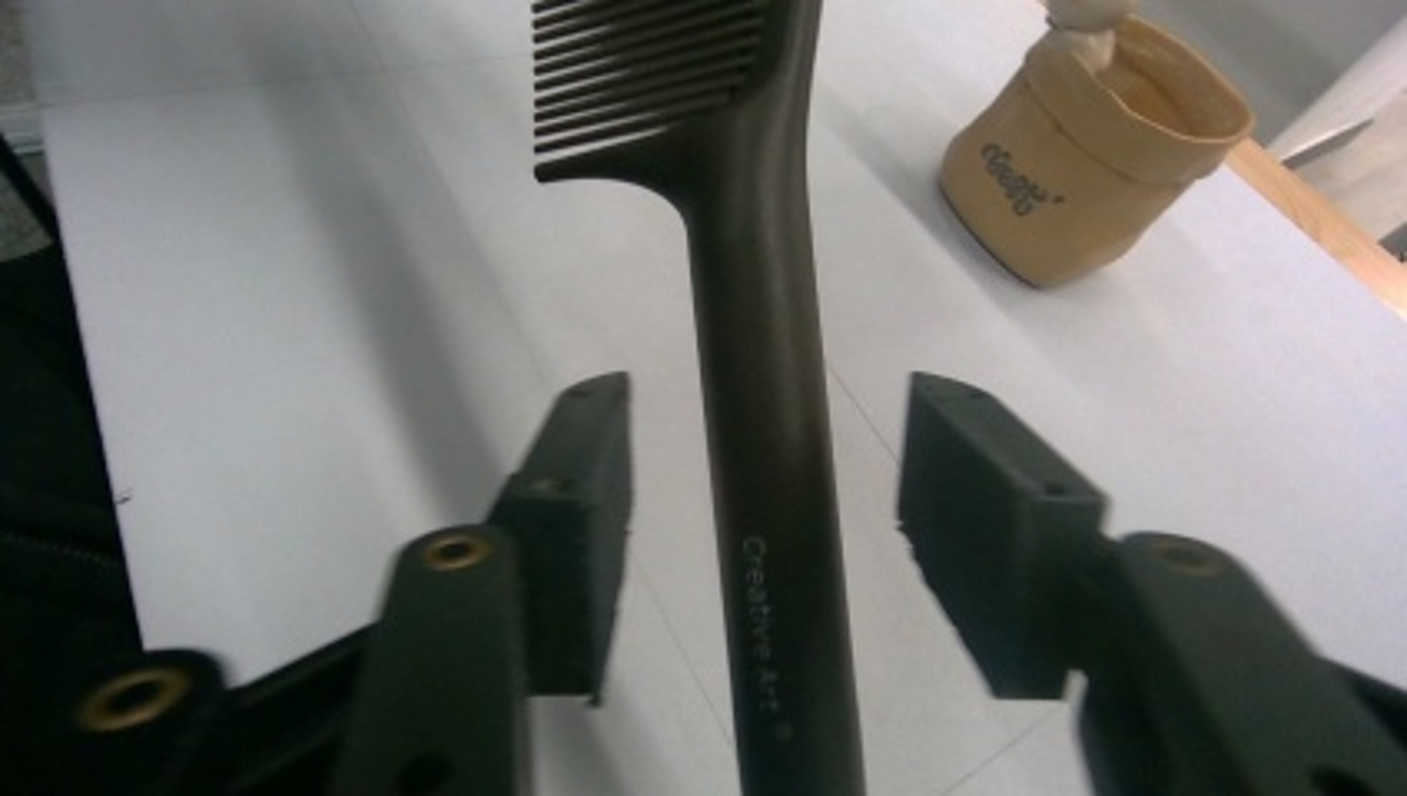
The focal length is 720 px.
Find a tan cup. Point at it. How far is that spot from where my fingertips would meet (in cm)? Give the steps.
Where the fingertips would meet: pixel (758, 453), depth ~ 11.2 cm
Tan cup: pixel (1093, 144), depth ~ 24.6 cm
Forward = object depth - fingertip depth = 24.6 - 11.2 = 13.4 cm
Right of the fingertips ~ 12.6 cm
Down from the fingertips ~ -9.6 cm
Total distance = sqrt(forward**2 + right**2 + down**2) = sqrt(13.4**2 + 12.6**2 + (-9.6)**2) = 20.7 cm
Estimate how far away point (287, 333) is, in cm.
20.9
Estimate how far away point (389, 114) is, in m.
0.266
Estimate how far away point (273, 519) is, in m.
0.181
